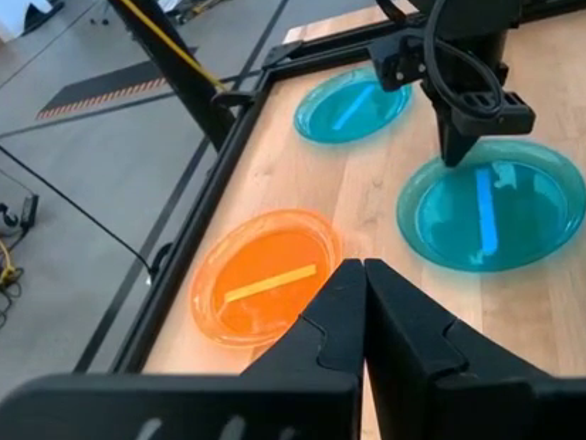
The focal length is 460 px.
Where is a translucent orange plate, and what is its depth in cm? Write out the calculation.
Location: (266, 268)
Edge pixels: (211, 338), (310, 212)
Apparent span = sqrt((310 - 211)^2 + (338 - 212)^2) = 160 px
Real span ≈ 15.5 cm
Depth = focal length * real span / apparent span = 460 * 15.5 / 160 = 44.6 cm
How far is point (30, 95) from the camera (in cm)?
435.3
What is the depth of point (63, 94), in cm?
402.8
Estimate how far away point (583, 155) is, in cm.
40.6
